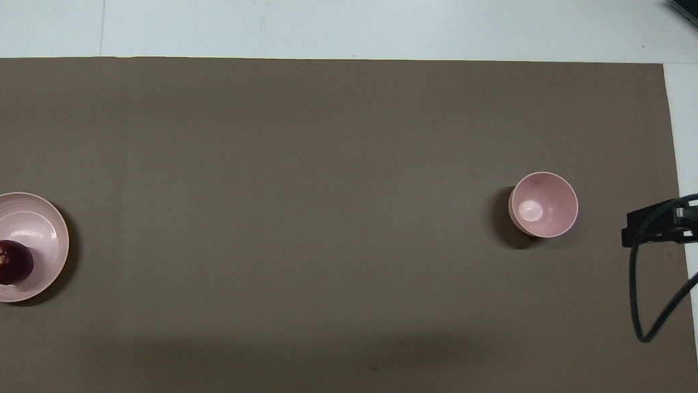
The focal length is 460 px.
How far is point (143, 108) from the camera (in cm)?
91.9
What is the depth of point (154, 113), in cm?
91.7
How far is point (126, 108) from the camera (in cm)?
91.3
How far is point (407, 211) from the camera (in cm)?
89.2
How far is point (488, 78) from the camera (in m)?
0.93
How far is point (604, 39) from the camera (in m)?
0.95
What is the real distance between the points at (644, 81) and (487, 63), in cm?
31.5
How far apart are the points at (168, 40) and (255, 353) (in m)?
0.64
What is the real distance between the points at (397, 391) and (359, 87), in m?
0.59
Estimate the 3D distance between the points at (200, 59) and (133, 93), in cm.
15.0
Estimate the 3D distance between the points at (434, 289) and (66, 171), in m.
0.74
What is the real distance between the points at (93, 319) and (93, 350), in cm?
5.6
